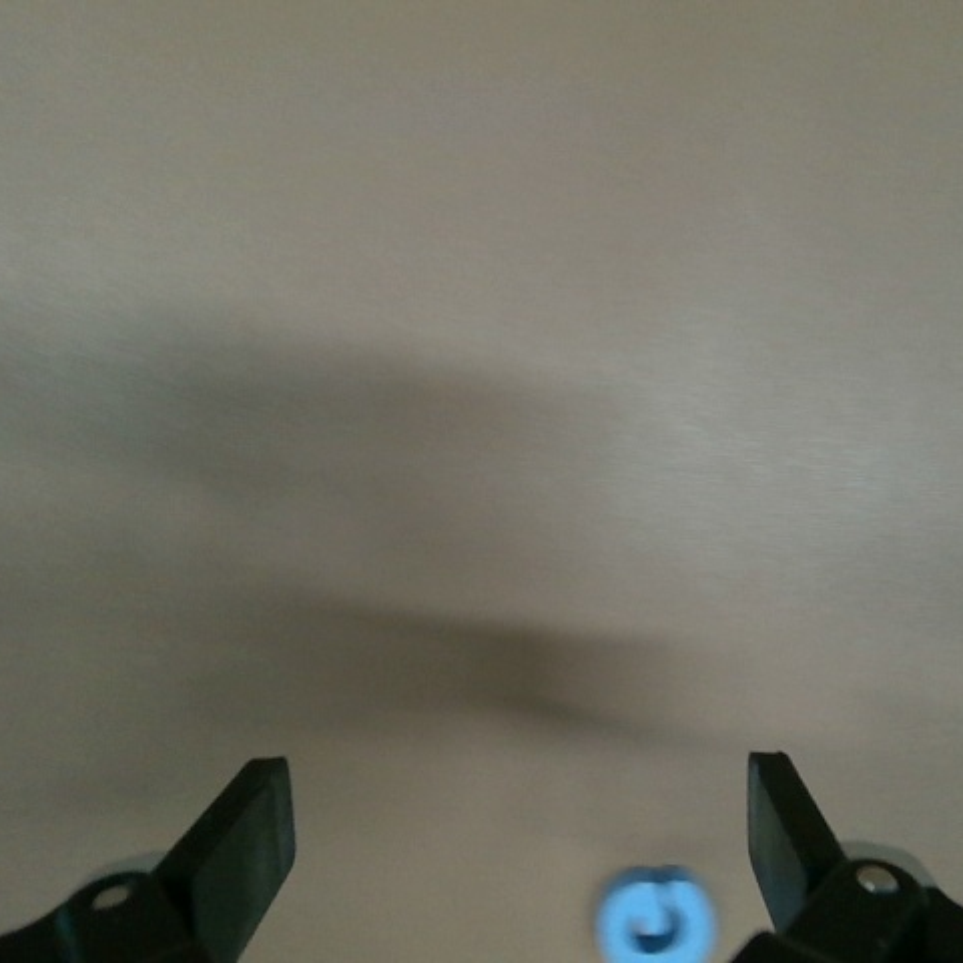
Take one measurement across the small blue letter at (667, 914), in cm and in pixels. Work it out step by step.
Physical span ~ 3.4 cm
Edge pixels: (596, 914), (715, 914)
Apparent span = 715 - 596 = 119 px
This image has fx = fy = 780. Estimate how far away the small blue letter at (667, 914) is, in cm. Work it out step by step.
Distance = focal length * physical span / apparent span = 780 * 3.4 / 119 = 22.3 cm
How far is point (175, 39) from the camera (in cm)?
20.5
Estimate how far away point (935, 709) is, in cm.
22.8
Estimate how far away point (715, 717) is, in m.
0.225
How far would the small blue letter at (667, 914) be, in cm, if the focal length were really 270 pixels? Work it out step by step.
Distance = focal length * physical span / apparent span = 270 * 3.4 / 119 = 7.7 cm
